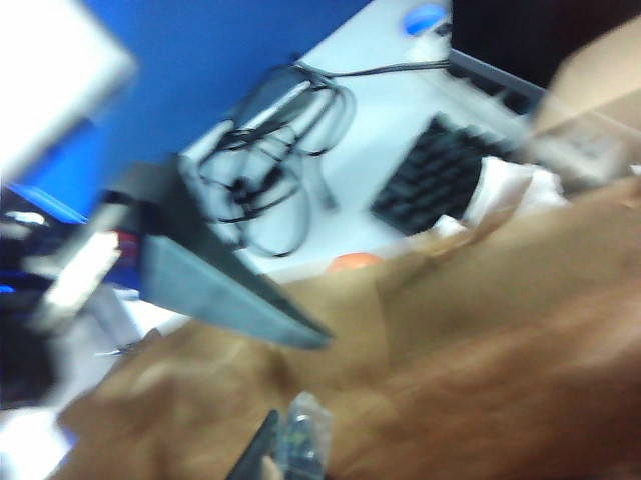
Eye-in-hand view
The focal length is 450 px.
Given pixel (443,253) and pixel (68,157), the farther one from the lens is pixel (68,157).
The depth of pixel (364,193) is 54.1 centimeters.
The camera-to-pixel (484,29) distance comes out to 37.0 centimeters.
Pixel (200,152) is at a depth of 61.2 centimeters.
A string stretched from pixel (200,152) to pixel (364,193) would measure 23.3 centimeters.
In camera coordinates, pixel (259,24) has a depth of 55.8 centimeters.
